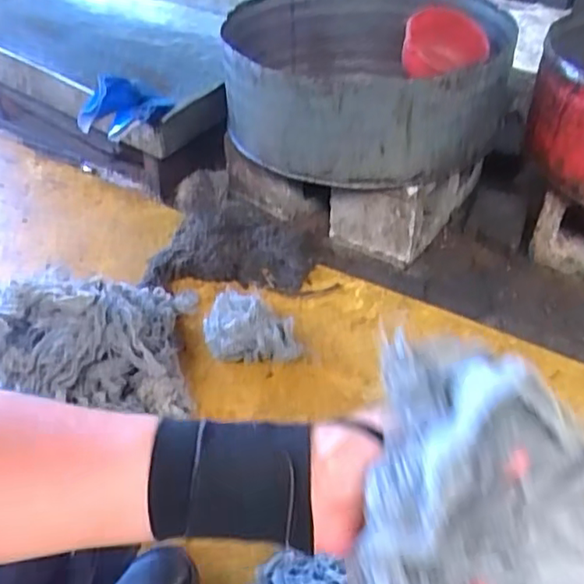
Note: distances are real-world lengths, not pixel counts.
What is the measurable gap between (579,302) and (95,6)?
6.226 ft

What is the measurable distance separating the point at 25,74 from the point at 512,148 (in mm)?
1213

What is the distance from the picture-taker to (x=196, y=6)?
1.815 meters

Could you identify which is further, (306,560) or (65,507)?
(306,560)

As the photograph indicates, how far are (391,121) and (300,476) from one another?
0.808 m

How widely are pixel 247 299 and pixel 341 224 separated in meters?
0.298

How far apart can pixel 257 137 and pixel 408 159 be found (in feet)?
0.928

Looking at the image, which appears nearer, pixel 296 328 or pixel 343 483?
pixel 343 483

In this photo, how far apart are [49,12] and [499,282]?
193.1 cm

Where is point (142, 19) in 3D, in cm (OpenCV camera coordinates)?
(-48.4, -88.3, 198.5)

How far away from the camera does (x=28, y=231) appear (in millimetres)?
1332

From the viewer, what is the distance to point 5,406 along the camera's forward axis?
1.062 ft

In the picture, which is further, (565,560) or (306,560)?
(306,560)

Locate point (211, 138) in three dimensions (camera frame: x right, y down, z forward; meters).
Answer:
(-0.170, -0.326, 1.305)

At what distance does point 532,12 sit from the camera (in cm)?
212.5

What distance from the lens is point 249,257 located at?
1184 mm

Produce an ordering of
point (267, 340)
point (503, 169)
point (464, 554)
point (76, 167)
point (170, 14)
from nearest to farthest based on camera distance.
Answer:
point (464, 554), point (267, 340), point (503, 169), point (76, 167), point (170, 14)

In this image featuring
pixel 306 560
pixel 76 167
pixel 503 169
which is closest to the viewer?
pixel 306 560

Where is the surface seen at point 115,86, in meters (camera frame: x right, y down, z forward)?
(-0.368, -0.427, 1.281)

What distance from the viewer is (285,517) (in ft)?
1.058

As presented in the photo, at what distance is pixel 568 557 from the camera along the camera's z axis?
0.283 meters

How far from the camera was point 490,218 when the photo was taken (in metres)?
1.254

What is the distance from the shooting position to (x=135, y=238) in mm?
1266
